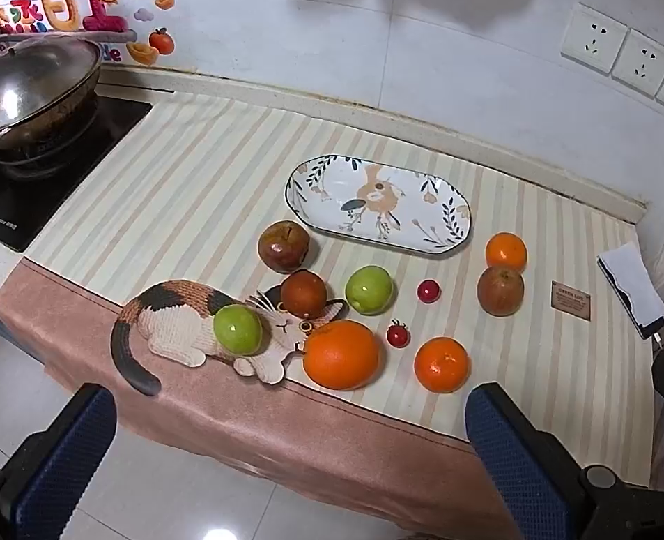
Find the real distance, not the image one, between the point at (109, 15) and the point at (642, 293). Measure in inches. 44.3
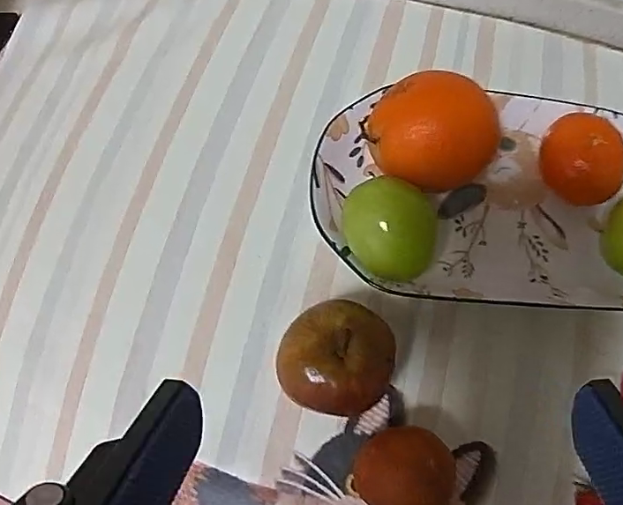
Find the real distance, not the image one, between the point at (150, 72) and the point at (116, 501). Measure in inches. 16.1
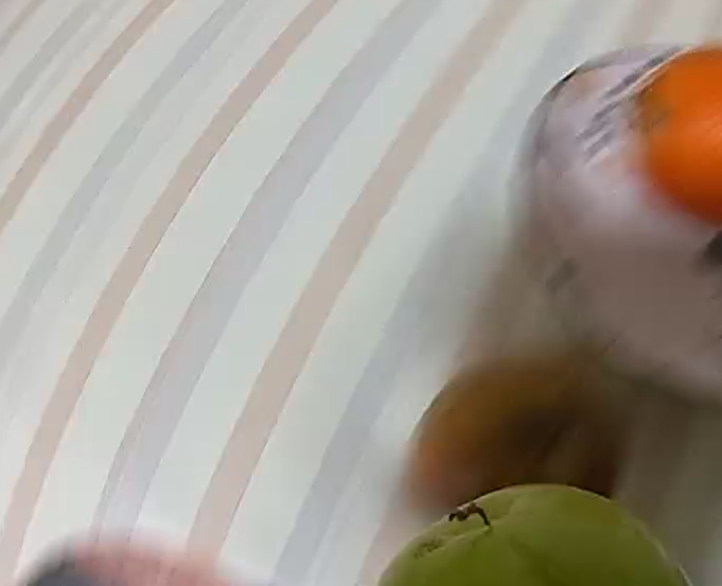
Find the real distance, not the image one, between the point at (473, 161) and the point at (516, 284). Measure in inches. 2.3
